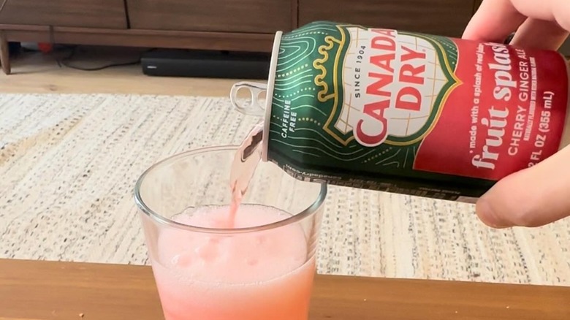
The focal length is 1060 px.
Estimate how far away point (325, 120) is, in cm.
43.5
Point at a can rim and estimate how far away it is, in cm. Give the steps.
Position in the image: (270, 93)
Opposite edges: (261, 160), (278, 31)
Size in the image = sqrt((278 - 261)^2 + (160 - 31)^2) = 130 px
Actual size: about 5.5 cm
Distance = focal length * actual size / size in the image = 1060 * 5.5 / 130 = 44.8 cm
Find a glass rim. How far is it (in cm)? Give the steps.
Position in the image: (217, 231)
Opposite edges: (135, 187), (318, 209)
Size in the image = sqrt((318 - 135)^2 + (209 - 187)^2) = 184 px
Actual size: about 7.4 cm
Distance = focal length * actual size / size in the image = 1060 * 7.4 / 184 = 42.6 cm
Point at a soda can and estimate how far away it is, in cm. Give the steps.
Position in the image: (405, 109)
Opposite edges: (233, 100), (566, 117)
Size in the image = sqrt((566 - 233)^2 + (117 - 100)^2) = 333 px
Actual size: about 13.8 cm
Distance = focal length * actual size / size in the image = 1060 * 13.8 / 333 = 43.9 cm
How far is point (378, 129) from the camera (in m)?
0.433
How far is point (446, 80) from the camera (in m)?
0.436
